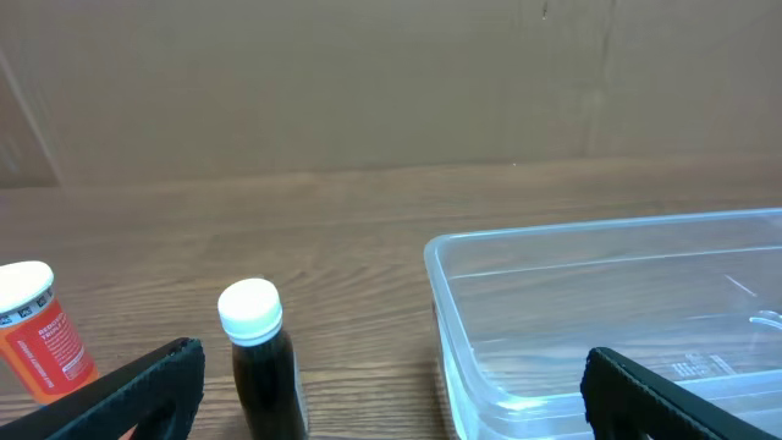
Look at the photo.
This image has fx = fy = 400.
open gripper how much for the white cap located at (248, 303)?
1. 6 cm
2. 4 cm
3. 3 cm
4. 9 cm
3

